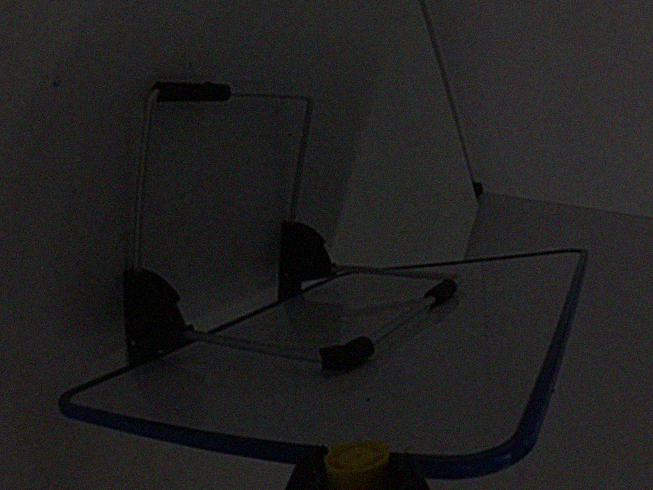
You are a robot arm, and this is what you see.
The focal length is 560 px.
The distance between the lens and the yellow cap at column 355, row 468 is 91 mm.
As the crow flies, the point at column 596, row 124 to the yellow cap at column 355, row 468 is 779 mm.
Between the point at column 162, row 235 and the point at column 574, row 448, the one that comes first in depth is the point at column 162, row 235.
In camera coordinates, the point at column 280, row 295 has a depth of 434 mm.
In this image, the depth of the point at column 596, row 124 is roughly 731 mm.
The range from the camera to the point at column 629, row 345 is 809 mm.
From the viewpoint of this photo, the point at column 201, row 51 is 307 mm away.
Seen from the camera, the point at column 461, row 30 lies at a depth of 670 mm.
